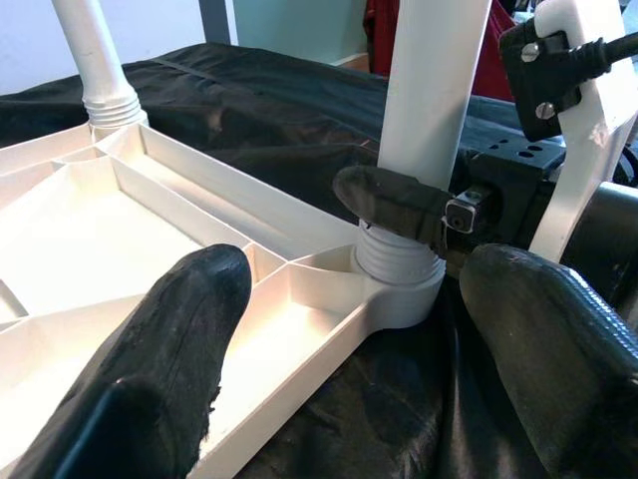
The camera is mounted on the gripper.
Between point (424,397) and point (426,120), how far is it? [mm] 123 millimetres
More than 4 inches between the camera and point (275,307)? yes
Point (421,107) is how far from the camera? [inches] 6.5 inches
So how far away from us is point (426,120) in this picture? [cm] 16.6 centimetres
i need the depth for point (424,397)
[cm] 18.8 centimetres
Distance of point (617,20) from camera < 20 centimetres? yes
